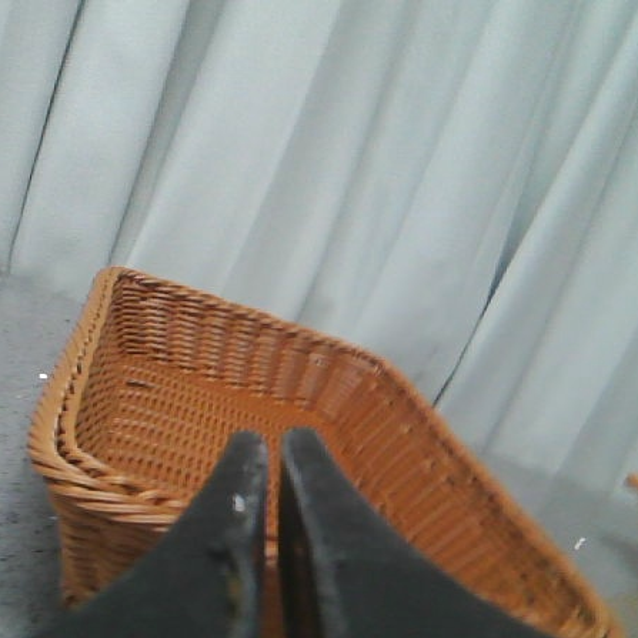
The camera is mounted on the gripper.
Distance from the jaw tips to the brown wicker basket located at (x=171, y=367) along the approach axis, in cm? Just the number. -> 38.5
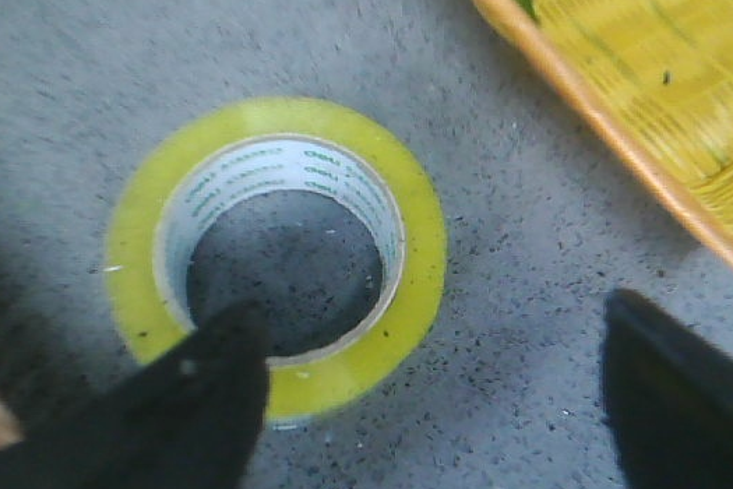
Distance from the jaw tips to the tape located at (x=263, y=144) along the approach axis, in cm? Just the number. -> 13.8
